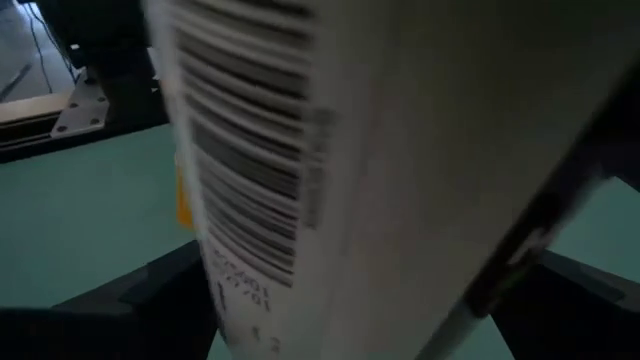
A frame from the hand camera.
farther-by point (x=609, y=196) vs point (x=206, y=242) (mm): 178
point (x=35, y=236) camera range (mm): 249
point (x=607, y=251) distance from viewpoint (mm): 209
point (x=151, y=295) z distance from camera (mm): 62
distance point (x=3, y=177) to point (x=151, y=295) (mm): 362
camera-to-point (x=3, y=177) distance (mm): 303
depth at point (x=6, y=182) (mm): 298
